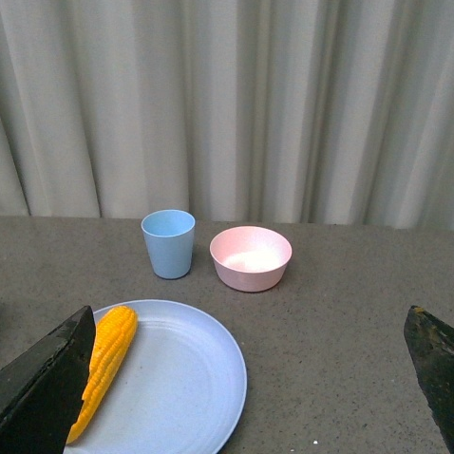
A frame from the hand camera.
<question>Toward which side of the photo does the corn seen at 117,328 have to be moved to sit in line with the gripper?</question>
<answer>right</answer>
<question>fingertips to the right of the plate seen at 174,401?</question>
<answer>yes</answer>
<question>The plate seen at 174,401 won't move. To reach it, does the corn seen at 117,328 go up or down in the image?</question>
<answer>down</answer>
